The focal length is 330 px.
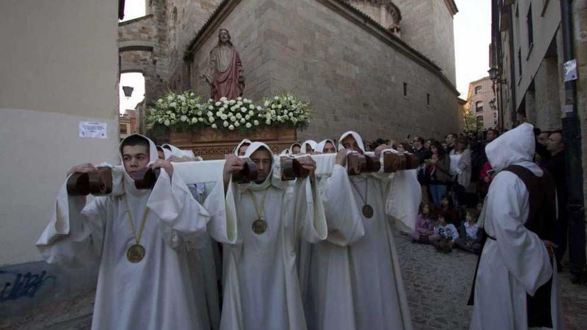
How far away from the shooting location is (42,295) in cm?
494

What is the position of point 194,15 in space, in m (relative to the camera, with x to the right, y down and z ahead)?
(-5.49, -8.31, 18.23)

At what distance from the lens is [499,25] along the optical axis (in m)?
20.9

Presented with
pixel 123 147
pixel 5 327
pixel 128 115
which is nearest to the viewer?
pixel 123 147

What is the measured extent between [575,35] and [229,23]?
11.7m

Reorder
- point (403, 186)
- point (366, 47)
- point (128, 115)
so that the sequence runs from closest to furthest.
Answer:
point (403, 186), point (366, 47), point (128, 115)

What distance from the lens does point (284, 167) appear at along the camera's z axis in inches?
94.7

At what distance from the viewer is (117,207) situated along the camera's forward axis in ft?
8.65

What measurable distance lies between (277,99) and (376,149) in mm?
3832

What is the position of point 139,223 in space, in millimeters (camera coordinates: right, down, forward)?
(-1228, 461, 2617)

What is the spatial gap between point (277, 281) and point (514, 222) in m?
2.02

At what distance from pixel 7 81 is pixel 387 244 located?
18.6 feet

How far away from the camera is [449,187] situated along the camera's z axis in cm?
831

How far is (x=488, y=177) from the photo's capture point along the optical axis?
5.52m

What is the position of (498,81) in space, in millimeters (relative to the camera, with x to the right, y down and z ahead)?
(11993, -4875, 19250)

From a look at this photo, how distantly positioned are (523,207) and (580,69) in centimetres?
359

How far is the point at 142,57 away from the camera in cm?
2314

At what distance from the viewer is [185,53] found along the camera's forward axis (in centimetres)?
1870

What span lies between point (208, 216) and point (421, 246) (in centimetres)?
594

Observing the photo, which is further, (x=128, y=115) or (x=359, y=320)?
(x=128, y=115)

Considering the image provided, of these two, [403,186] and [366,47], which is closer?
[403,186]

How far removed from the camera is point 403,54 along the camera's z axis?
18.8 m

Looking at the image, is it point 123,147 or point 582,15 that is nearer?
point 123,147
